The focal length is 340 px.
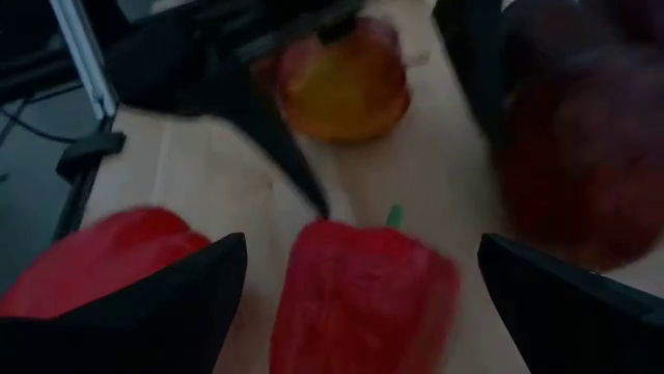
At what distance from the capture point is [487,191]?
0.190 m

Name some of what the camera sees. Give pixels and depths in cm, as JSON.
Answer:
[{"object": "red-yellow apple", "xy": [342, 89], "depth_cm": 19.1}, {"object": "pepper", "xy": [363, 301], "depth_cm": 11.5}]

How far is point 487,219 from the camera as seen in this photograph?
180mm

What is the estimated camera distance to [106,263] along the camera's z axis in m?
0.127

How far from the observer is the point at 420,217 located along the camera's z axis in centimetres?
18.9

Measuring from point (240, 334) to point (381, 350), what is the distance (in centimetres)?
8.8

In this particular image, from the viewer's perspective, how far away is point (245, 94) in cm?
13.8

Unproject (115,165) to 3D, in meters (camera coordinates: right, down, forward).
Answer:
(-0.184, -0.020, 0.281)

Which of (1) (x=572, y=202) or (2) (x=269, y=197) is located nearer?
(1) (x=572, y=202)

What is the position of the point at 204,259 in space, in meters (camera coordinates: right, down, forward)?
(-0.033, 0.017, 0.085)

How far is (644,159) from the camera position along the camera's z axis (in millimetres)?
117

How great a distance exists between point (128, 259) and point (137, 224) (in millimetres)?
19

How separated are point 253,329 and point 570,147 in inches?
6.43

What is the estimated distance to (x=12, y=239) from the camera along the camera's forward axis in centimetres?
25.3

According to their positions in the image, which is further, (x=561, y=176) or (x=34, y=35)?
(x=34, y=35)

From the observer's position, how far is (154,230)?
0.474 ft

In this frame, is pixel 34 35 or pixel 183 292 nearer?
pixel 183 292
